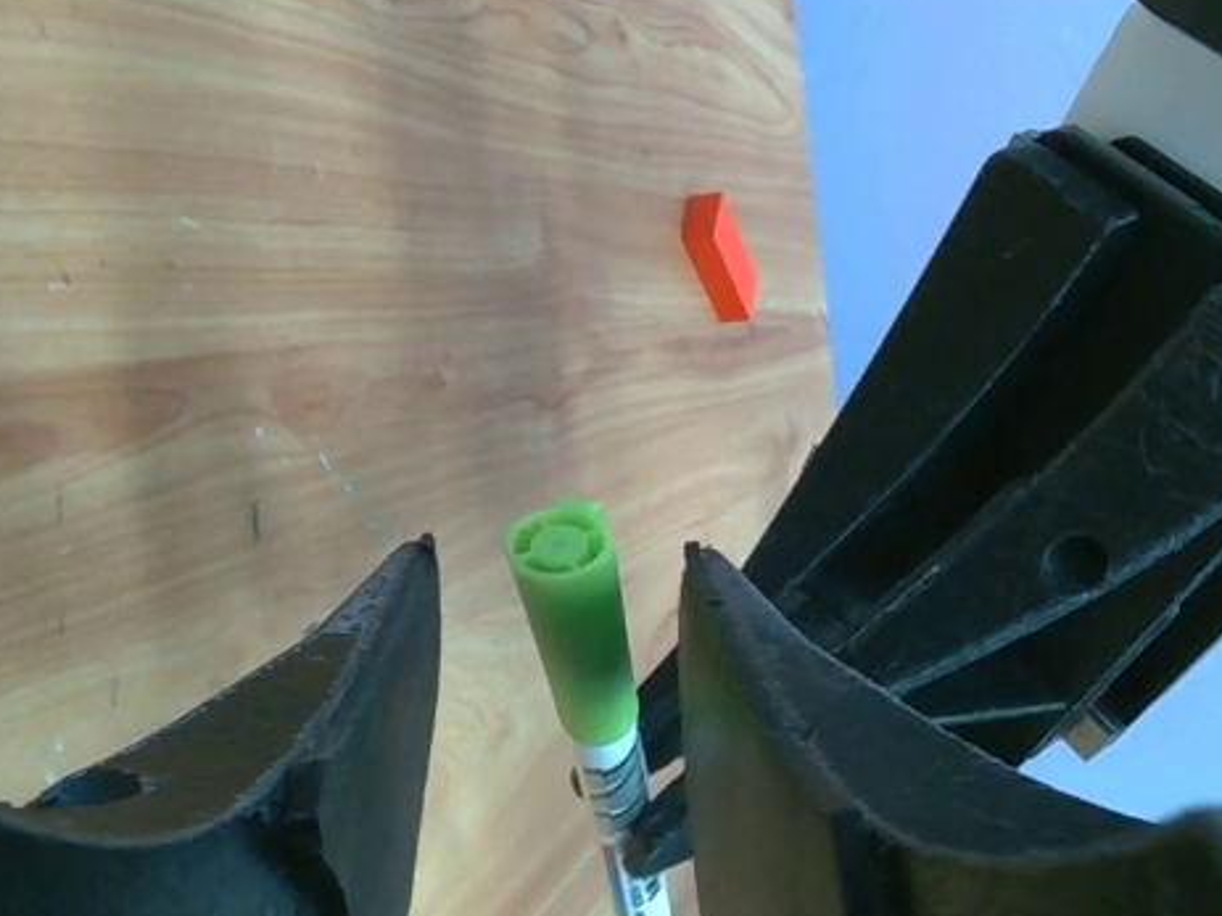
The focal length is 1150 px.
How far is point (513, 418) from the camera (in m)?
0.308
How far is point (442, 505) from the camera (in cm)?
27.4
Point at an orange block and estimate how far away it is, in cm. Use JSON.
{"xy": [711, 217], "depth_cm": 43.8}
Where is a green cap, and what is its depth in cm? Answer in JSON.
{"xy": [563, 560], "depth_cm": 12.9}
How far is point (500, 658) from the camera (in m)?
0.293
